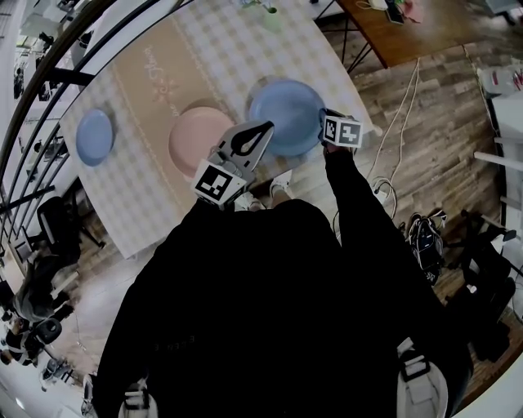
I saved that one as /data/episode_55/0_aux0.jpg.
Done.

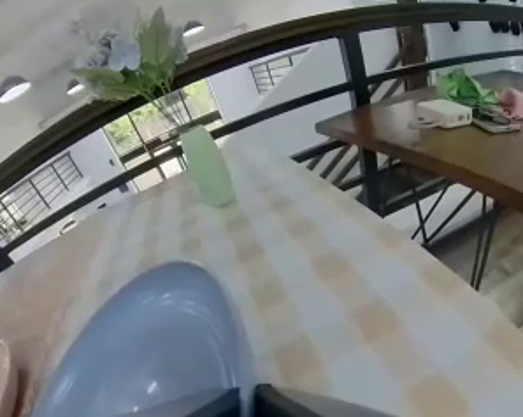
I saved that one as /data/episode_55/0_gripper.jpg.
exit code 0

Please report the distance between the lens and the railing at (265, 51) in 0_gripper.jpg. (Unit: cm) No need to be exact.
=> The railing at (265, 51) in 0_gripper.jpg sits 74 centimetres from the camera.
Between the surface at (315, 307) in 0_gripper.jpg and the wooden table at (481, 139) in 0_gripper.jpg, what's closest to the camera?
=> Of the surface at (315, 307) in 0_gripper.jpg and the wooden table at (481, 139) in 0_gripper.jpg, the camera is closer to the surface at (315, 307) in 0_gripper.jpg.
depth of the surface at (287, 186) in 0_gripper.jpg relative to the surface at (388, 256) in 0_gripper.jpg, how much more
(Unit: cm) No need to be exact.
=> The surface at (287, 186) in 0_gripper.jpg is more remote from the camera than the surface at (388, 256) in 0_gripper.jpg by 19 centimetres.
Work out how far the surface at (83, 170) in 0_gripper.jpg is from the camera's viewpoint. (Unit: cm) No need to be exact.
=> The camera sees the surface at (83, 170) in 0_gripper.jpg at a depth of 698 centimetres.
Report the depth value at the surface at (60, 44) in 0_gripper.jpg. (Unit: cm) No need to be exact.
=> The camera is separated from the surface at (60, 44) in 0_gripper.jpg by 453 centimetres.
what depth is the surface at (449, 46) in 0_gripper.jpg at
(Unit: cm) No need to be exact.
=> Measured from the camera, the surface at (449, 46) in 0_gripper.jpg is 337 centimetres away.
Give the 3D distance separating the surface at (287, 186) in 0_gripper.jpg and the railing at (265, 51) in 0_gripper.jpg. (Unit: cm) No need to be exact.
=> The actual distance between the surface at (287, 186) in 0_gripper.jpg and the railing at (265, 51) in 0_gripper.jpg is close to 54 centimetres.
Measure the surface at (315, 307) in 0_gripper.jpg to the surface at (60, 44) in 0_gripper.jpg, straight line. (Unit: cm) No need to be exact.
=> The actual distance between the surface at (315, 307) in 0_gripper.jpg and the surface at (60, 44) in 0_gripper.jpg is close to 711 centimetres.
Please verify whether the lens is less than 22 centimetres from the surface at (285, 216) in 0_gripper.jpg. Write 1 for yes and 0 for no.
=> 0
